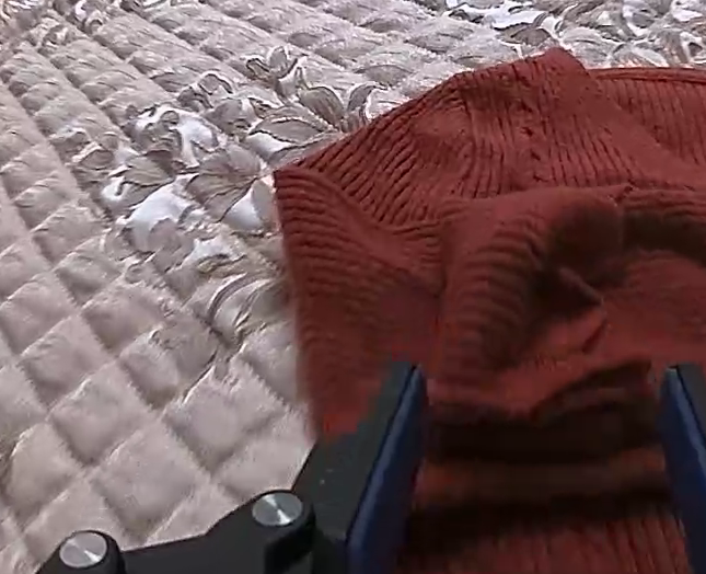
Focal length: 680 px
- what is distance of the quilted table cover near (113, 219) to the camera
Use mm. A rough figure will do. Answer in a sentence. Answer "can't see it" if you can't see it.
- I'd say 244mm.
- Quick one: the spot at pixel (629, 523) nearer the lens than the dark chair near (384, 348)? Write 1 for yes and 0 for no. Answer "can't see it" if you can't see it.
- can't see it
